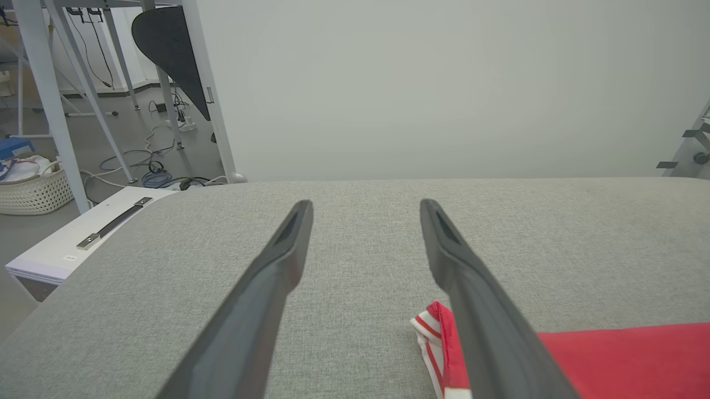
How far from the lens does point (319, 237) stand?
1.012 feet

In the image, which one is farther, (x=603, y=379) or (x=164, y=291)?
(x=164, y=291)

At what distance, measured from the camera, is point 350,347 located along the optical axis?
8.12 inches

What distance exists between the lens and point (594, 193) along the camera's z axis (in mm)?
406

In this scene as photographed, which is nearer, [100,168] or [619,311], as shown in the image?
[619,311]

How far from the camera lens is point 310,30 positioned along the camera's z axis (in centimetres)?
52.2

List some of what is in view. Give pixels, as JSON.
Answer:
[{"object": "white basket", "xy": [34, 188]}]

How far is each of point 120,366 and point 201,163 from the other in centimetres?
126.9

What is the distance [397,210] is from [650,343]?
9.89 inches

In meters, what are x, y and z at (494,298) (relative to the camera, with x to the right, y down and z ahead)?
(0.034, 0.027, 0.065)

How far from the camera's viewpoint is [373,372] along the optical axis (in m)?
0.192

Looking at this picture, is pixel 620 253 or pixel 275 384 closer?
pixel 275 384

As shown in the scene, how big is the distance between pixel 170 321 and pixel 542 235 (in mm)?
390

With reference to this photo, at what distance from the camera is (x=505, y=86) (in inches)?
22.86

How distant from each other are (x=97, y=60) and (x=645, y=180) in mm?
3154

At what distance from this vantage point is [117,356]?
0.661 ft

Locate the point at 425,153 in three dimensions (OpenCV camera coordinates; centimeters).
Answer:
(17.4, -9.0, 66.6)

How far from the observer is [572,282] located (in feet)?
0.826
